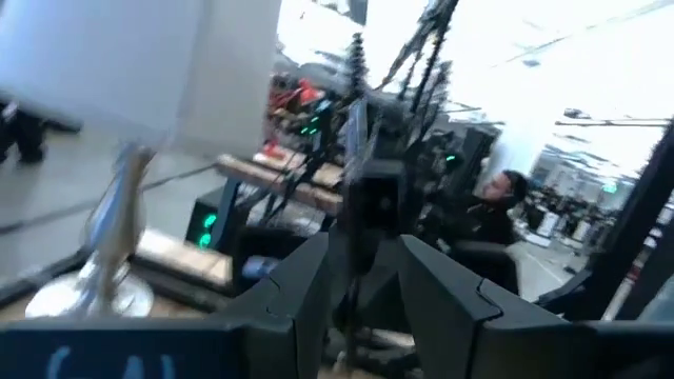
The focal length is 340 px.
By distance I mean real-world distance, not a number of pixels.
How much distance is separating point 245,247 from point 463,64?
4824mm

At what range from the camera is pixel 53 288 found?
0.409 m

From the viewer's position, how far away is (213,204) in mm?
1807

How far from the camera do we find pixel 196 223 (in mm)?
1854

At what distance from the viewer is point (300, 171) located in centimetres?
164.9

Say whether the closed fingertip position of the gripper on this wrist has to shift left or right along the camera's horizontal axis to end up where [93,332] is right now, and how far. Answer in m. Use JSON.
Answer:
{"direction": "left", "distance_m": 0.035}

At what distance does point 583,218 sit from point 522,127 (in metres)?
1.588

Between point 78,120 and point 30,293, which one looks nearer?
point 78,120

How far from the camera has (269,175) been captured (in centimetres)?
154.0

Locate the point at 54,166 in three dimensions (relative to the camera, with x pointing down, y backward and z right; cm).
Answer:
(-21.2, -283.5, -239.7)

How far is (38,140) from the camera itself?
2824 millimetres

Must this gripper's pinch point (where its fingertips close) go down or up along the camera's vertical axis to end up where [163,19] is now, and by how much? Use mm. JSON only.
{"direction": "up", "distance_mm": 152}

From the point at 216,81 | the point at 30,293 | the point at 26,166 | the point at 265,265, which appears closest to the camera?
the point at 265,265

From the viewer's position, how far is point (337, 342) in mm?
530

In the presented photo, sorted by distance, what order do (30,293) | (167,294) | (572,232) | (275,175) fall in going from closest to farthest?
(30,293) < (167,294) < (275,175) < (572,232)

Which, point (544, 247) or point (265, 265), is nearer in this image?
point (265, 265)

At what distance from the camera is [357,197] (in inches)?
9.41

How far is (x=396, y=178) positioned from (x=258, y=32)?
0.206 meters

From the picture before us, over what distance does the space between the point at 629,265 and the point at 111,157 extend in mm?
4121

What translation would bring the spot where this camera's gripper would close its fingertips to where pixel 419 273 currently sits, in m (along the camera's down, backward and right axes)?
(0.001, 0.023, 0.010)

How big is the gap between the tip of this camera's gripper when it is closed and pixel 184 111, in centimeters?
22.6

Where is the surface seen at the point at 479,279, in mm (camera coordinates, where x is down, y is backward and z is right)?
(19, -75, 31)

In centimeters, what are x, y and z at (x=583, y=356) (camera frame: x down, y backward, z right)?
(1.9, -3.9, 2.8)

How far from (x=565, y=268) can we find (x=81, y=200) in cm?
555.7

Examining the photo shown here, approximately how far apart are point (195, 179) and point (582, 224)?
5147 mm

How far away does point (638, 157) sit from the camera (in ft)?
14.566

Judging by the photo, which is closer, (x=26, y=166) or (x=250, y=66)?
(x=250, y=66)
